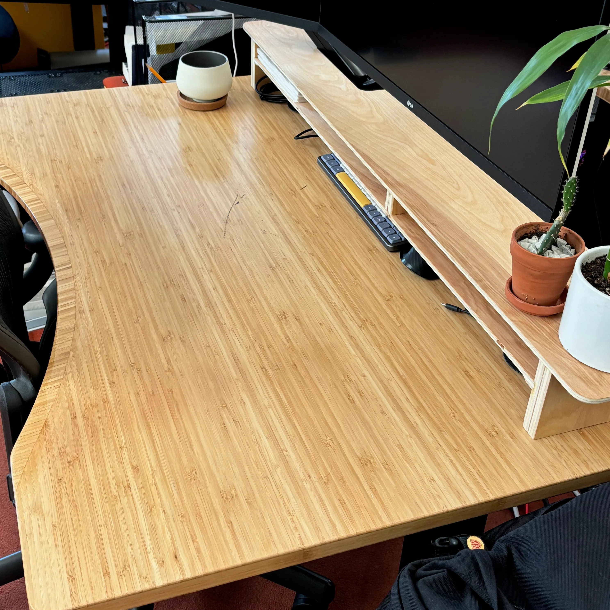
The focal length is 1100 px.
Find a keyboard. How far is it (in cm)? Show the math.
Pixel: (363, 203)
Edge pixels: (322, 155), (401, 249)
Span in pixels = √((401 - 322)² + (249 - 155)²) = 123 px
True span ≈ 16.5 cm
Depth = focal length · true span / span in pixels = 1100 · 16.5 / 123 = 147.6 cm
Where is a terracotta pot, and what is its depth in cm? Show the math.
Pixel: (541, 266)
Edge pixels: (529, 302), (549, 222)
Span in pixels = √((549 - 529)² + (302 - 222)²) = 82 px
True span ≈ 8.2 cm
Depth = focal length · true span / span in pixels = 1100 · 8.2 / 82 = 110.0 cm
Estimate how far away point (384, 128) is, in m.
1.442
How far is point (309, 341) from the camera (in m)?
1.254
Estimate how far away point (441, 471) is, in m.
1.103
